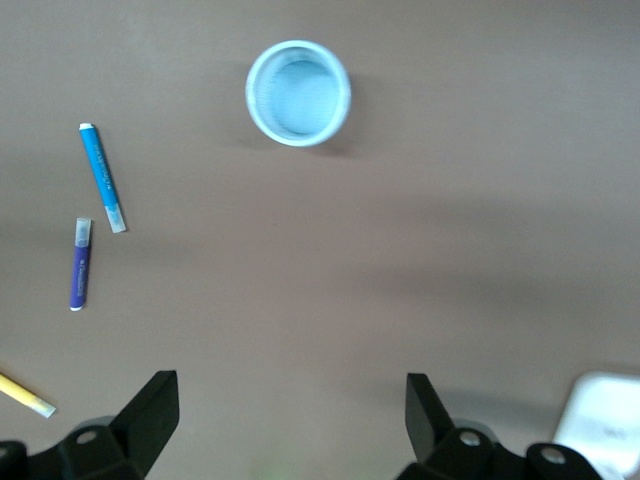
- What distance separates pixel column 411, row 137 from the camera? Reply in plain English.
- The camera sees pixel column 411, row 137 at a depth of 447 millimeters.
- Depth to pixel column 25, row 165, please. Reply in plain English.
- The picture puts pixel column 25, row 165 at a depth of 468 millimeters.
- Report the depth value at pixel column 197, row 211. Reply in plain English.
- From the viewpoint of this photo, pixel column 197, row 211 is 481 millimeters away.
- What is the distance between pixel column 562, row 236 and pixel column 322, row 210, measured point to point? Reply in plain English.
- Going straight from pixel column 562, row 236 to pixel column 322, row 210 covers 301 millimeters.
- From pixel column 179, row 128, how far is pixel column 260, row 164? Reply in plain English.
- The direct distance between pixel column 179, row 128 and pixel column 260, row 164 works out to 102 millimeters.
